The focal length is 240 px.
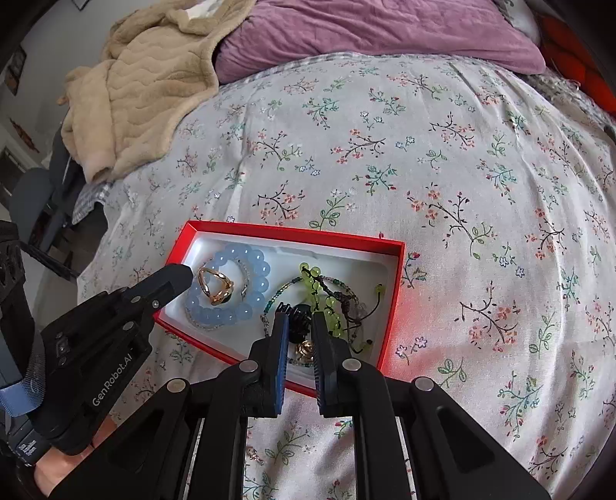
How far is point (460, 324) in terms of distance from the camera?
0.450ft

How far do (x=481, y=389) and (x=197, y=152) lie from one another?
44.9 cm

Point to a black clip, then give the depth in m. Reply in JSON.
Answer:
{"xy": [298, 317], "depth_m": 0.139}

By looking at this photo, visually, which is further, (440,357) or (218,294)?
(218,294)

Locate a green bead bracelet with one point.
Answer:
(320, 285)

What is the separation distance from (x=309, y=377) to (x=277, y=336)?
1.77 inches

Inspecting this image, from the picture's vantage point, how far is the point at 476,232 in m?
0.158

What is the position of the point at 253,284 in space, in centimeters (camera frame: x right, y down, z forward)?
(-3.3, 1.7, 16.5)

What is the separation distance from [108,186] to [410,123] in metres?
0.844

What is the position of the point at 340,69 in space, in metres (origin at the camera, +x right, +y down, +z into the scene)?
(0.060, -0.290, 0.270)

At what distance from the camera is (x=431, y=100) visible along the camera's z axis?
8.18 inches

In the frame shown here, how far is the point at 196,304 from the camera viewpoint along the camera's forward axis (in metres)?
0.172

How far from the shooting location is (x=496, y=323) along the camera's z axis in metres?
0.124

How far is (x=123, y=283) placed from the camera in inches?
11.14

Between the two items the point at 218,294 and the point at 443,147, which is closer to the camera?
the point at 218,294

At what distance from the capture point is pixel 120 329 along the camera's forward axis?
8.9 centimetres

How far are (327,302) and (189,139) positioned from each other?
0.377 meters

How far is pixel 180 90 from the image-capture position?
0.418m

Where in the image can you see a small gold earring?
(305,349)
